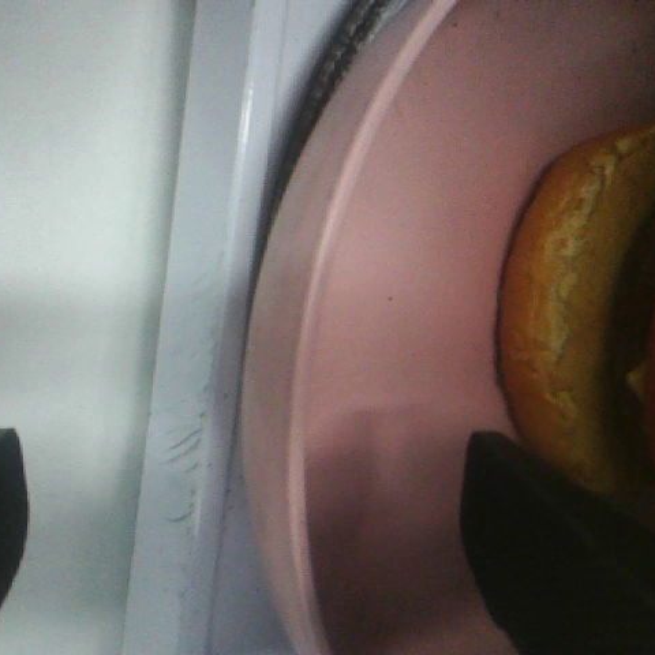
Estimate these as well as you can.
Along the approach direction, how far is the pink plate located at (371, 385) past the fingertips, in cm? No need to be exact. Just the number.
5
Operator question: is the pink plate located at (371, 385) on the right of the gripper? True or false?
true
